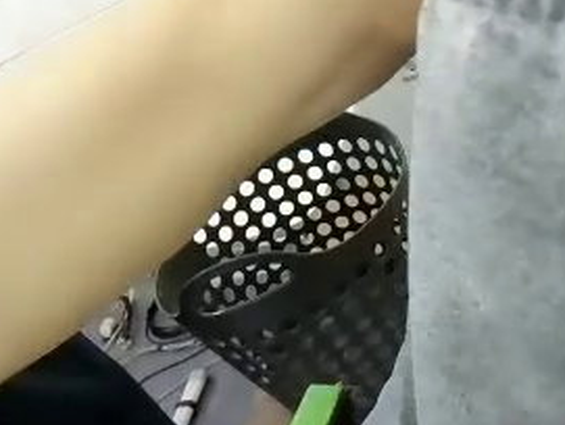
depth of the basket at 313,271
(Unit: centimeters) -> It's about 54.2 cm away.
Between the surface at 213,321 and the surface at 197,255, which is further from where the shot was taken? -> The surface at 197,255 is farther.
How far is the basket at 313,271 away from the surface at 105,421? (Unit: centimeters) -> It's about 27.5 cm.
which of the surface at 203,336 and the surface at 167,388 does the camera see from farther away -> That would be the surface at 167,388.
Please report the distance between the lens and the surface at 84,407. (Unit: centimeters) -> It's about 65.6 cm away.
